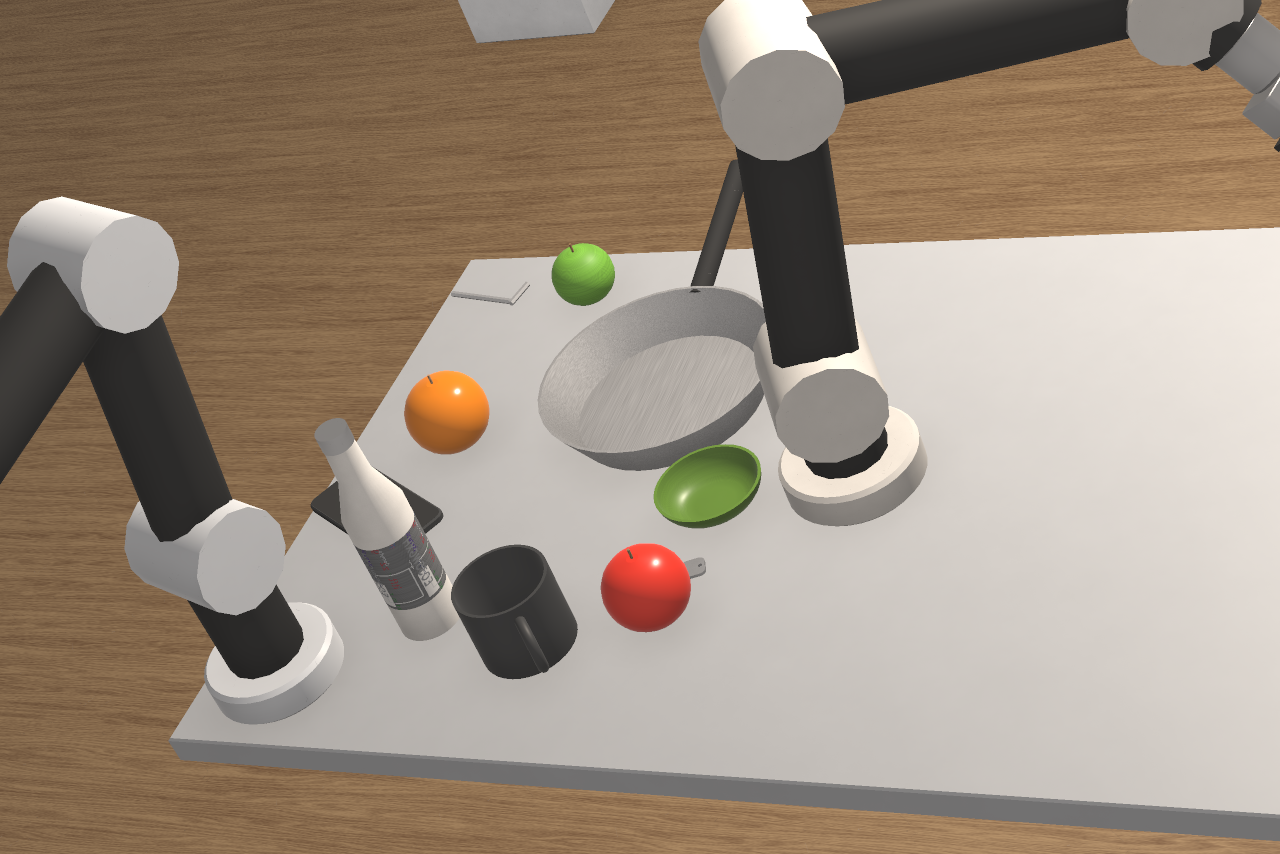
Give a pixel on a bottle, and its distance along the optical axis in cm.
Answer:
(388, 538), 231.3 cm

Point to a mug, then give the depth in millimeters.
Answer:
[514, 611], 2256 millimeters

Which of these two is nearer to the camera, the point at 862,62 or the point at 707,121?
the point at 862,62

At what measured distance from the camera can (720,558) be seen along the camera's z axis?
91.90 inches

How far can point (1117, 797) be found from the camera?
1973mm

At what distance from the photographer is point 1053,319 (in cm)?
243.0

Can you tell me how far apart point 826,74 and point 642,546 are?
459mm

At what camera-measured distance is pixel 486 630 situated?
227.0 centimetres

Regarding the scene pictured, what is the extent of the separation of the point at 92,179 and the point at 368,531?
2.664 m

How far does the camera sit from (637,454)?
2426 millimetres

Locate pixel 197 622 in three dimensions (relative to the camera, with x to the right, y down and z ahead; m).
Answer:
(-0.616, 0.272, 3.684)

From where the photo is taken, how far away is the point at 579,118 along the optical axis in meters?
4.377

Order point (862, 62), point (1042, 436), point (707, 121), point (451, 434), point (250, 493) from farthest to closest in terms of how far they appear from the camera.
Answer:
point (707, 121) > point (250, 493) > point (451, 434) > point (1042, 436) > point (862, 62)

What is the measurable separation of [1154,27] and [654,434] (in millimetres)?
623

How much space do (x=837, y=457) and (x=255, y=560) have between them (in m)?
0.512

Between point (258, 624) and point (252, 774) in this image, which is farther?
point (252, 774)

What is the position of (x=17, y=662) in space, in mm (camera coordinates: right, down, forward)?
(-883, 334, 3757)

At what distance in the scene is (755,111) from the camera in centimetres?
206.0

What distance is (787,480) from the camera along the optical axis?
2.328 metres
